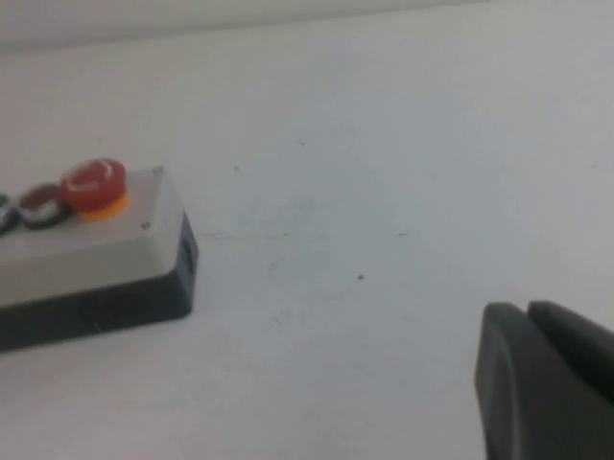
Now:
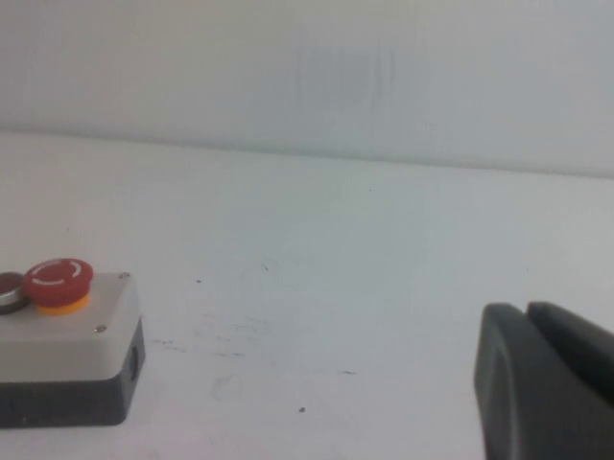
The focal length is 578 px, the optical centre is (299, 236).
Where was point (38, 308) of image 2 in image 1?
[81, 215]
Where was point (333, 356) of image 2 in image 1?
[387, 221]
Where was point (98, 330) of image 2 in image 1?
[143, 227]
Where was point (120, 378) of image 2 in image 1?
[176, 272]
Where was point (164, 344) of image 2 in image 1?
[215, 235]
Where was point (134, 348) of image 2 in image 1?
[185, 242]
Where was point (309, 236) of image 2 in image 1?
[345, 104]
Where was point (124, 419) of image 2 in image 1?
[189, 311]
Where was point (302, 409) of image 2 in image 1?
[360, 276]
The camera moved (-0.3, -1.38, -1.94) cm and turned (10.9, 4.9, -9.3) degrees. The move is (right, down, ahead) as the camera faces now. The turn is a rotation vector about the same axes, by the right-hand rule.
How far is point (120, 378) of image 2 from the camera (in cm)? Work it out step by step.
In image 1: (176, 272)
Lens distortion: small
With the camera's turn undone = (176, 272) rotated by (-10.9, -4.9, 9.3) degrees = (105, 361)
Parallax in y = 361 - 378 = -17 px
Pixels from centre = 361 - 236 = 125 px
Depth = (focal length * move down - pixels from centre * move ahead) / parallax = (578 * (-1.38) - 125 * (-1.94)) / (-17) = (-797.64 - (-242.5)) / (-17) = -555.14 / (-17) = 32.7 cm
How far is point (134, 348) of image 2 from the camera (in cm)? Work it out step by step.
In image 1: (185, 242)
Lens distortion: small
With the camera's turn undone = (185, 242) rotated by (-10.9, -4.9, 9.3) degrees = (122, 331)
Parallax in y = 331 - 348 = -17 px
Pixels from centre = 331 - 236 = 95 px
Depth = (focal length * move down - pixels from centre * move ahead) / parallax = (578 * (-1.38) - 95 * (-1.94)) / (-17) = (-797.64 - (-184.3)) / (-17) = -613.34 / (-17) = 36.1 cm
